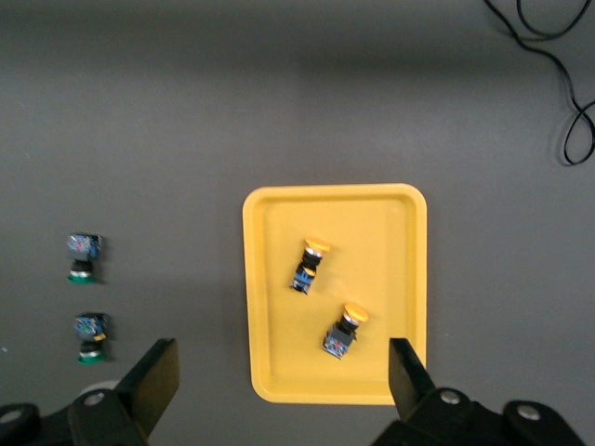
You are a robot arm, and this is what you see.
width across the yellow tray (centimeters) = 26.4
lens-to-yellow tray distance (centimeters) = 54.4
